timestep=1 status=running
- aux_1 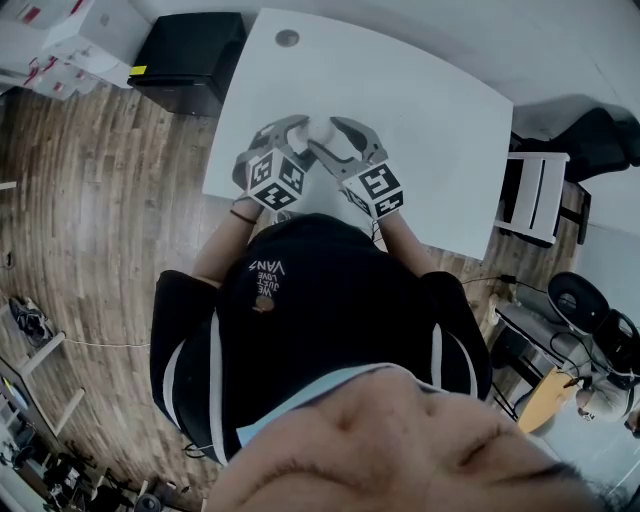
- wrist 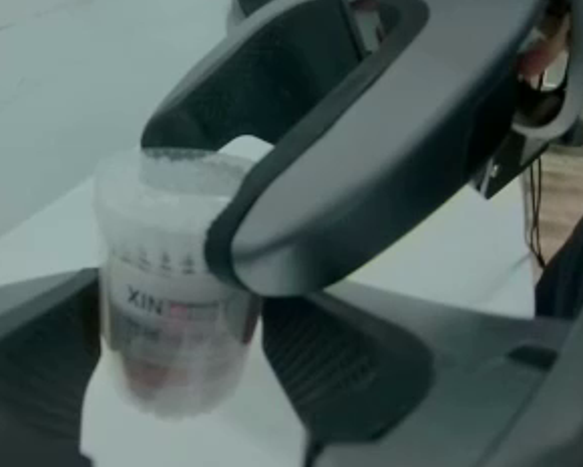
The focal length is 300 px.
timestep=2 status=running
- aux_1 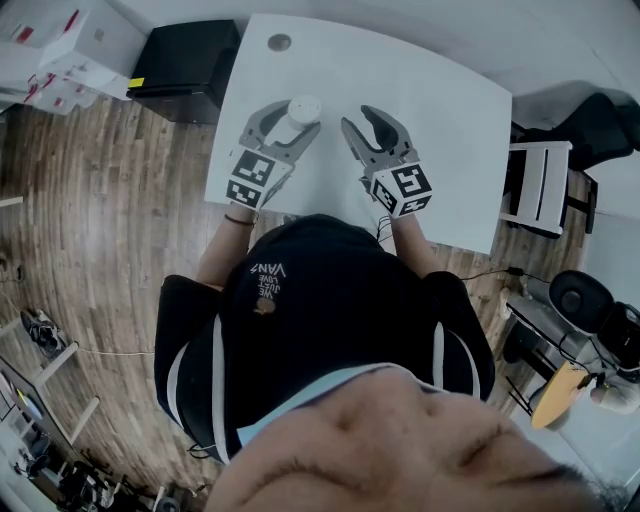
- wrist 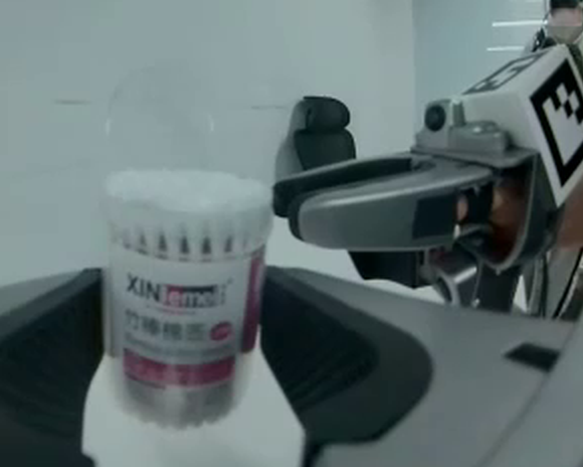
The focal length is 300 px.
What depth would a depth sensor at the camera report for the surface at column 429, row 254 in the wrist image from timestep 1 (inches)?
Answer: Looking through the camera, the surface at column 429, row 254 in the wrist image from timestep 1 is about 16.0 inches away.
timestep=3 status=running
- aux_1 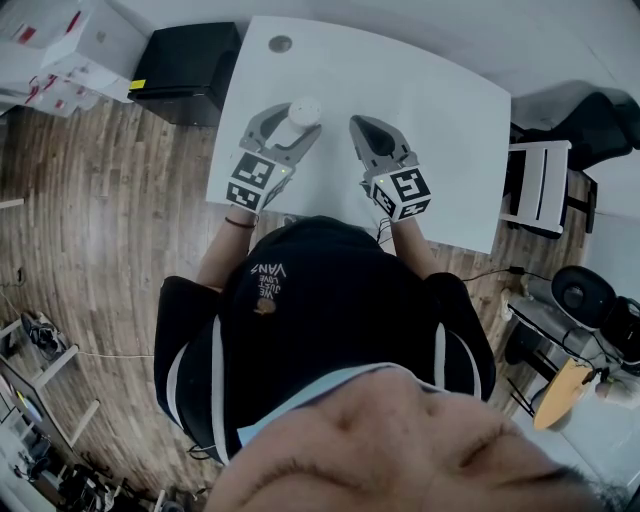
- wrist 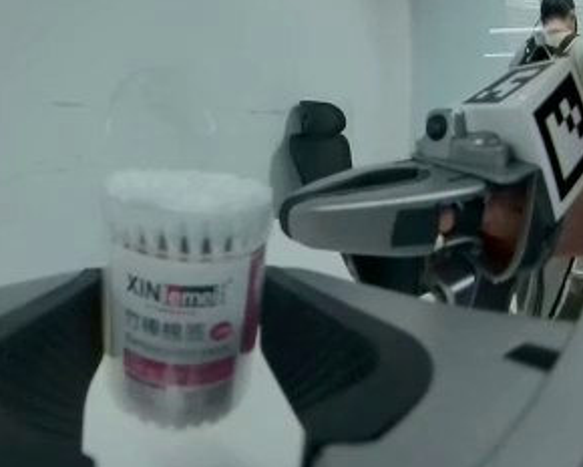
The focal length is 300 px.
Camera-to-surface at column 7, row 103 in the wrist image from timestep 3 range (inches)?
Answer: The surface at column 7, row 103 in the wrist image from timestep 3 is at a depth of 15.6 inches.
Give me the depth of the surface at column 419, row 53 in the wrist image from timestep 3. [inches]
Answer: The range from the camera to the surface at column 419, row 53 in the wrist image from timestep 3 is 90.8 inches.
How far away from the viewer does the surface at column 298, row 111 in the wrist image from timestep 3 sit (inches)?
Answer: The distance between the lens and the surface at column 298, row 111 in the wrist image from timestep 3 is 54.6 inches.
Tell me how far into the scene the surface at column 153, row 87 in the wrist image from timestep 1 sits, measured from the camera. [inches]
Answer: The camera sees the surface at column 153, row 87 in the wrist image from timestep 1 at a depth of 30.0 inches.
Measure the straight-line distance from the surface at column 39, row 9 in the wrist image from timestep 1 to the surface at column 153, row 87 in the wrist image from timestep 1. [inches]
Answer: The Euclidean distance from the surface at column 39, row 9 in the wrist image from timestep 1 to the surface at column 153, row 87 in the wrist image from timestep 1 measures 16.2 inches.
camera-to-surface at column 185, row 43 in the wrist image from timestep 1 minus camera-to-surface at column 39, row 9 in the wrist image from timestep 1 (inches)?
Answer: With the surface at column 39, row 9 in the wrist image from timestep 1 set to zero depth, the surface at column 185, row 43 in the wrist image from timestep 1 sits at 17.6 inches.
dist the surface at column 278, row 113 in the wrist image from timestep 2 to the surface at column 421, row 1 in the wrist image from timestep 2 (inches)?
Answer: The distance separating the surface at column 278, row 113 in the wrist image from timestep 2 and the surface at column 421, row 1 in the wrist image from timestep 2 is roughly 80.2 inches.
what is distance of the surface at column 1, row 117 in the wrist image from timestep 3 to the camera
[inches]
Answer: The surface at column 1, row 117 in the wrist image from timestep 3 is at a depth of 15.6 inches.
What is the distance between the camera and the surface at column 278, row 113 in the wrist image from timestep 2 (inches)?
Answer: In camera coordinates, the surface at column 278, row 113 in the wrist image from timestep 2 has a depth of 48.0 inches.
